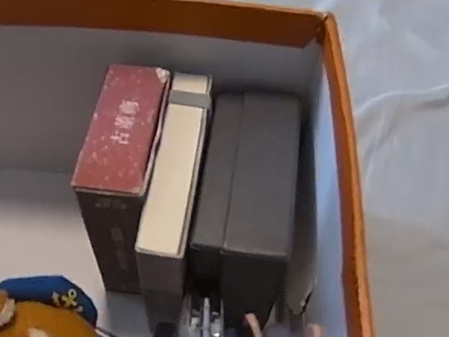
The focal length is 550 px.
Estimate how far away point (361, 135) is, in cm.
31.5
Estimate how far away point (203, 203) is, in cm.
18.9
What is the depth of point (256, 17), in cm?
19.4
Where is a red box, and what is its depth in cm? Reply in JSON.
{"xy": [111, 174], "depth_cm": 18.1}
